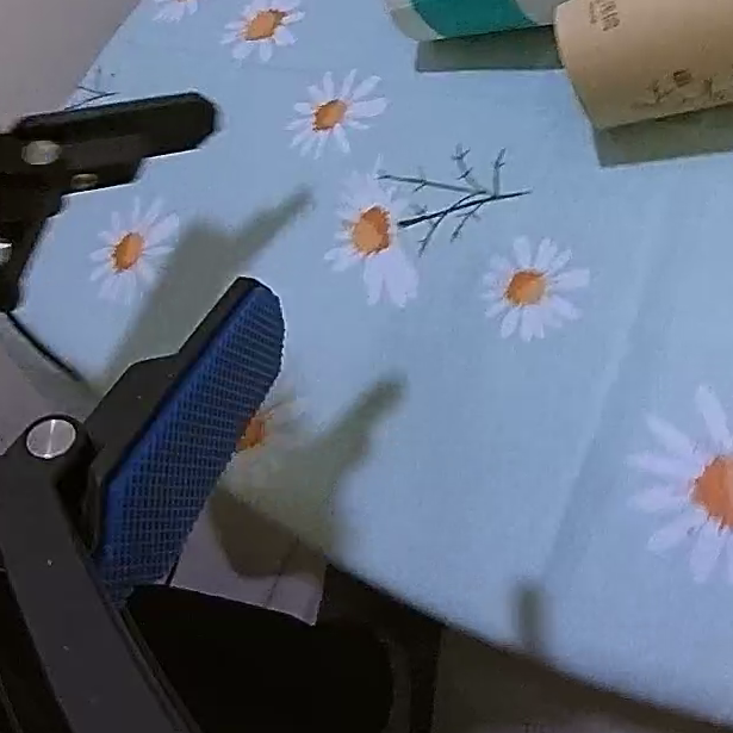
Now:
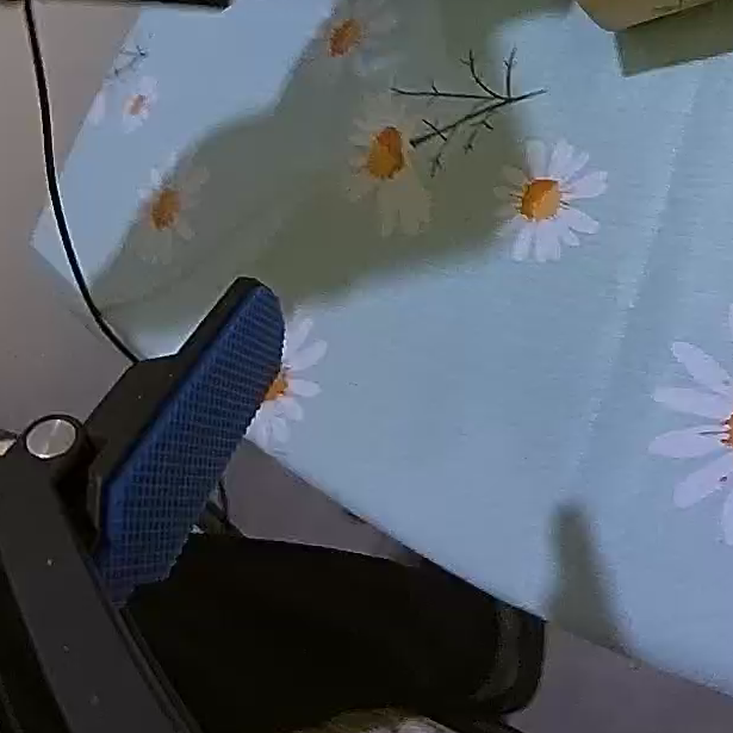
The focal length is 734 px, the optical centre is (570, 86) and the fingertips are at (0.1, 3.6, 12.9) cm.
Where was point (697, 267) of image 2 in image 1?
[668, 352]
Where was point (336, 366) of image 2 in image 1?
[317, 421]
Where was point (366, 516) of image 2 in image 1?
[335, 556]
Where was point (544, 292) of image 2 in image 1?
[528, 368]
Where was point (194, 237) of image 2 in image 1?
[159, 281]
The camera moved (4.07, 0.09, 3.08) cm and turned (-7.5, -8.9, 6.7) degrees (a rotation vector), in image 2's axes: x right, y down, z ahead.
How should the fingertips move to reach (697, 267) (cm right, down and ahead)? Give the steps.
Match in image 1: (668, 352)
Lens distortion: large, but it has little effect on this depth
Without the rotation = (668, 352) rotated by (7.5, 8.9, -6.7) degrees = (807, 235)
Disparity in x = 807 - 697 = 110 px
Pixels from centre = 807 - 570 = 237 px
Depth = (focal length * move right - pixels from centre * move ahead) / disparity = (734 * 4.07 - 237 * 3.08) / 110 = (2987.38 - 729.96) / 110 = 2257.42 / 110 = 20.5 cm
Right of the camera ~ 3.7 cm
Down from the camera ~ 5.2 cm
Offset = (right, down, depth) - fingertips = (3.7, 5.2, 20.5) - (0.1, 3.6, 12.9) = (3.6, 1.6, 7.6) cm
Would closing now pinch that exact spot? no
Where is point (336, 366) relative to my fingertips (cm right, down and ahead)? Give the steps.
Match in image 1: (317, 421)
Lens distortion: large, but it has little effect on this depth
Without the rotation = (317, 421) rotated by (7.5, 8.9, -6.7) degrees = (480, 320)
Disparity in x = 480 - 336 = 144 px
Pixels from centre = 480 - 570 = -90 px
Depth = (focal length * move right - pixels from centre * move ahead) / disparity = (734 * 4.07 - (-90) * 3.08) / 144 = (2987.38 - (-277.2)) / 144 = 3264.58 / 144 = 22.7 cm
Right of the camera ~ -7.9 cm
Down from the camera ~ 9.5 cm
Offset = (right, down, depth) - fingertips = (-7.9, 9.5, 22.7) - (0.1, 3.6, 12.9) = (-8.0, 5.9, 9.8) cm
Would closing now pinch that exact spot? no
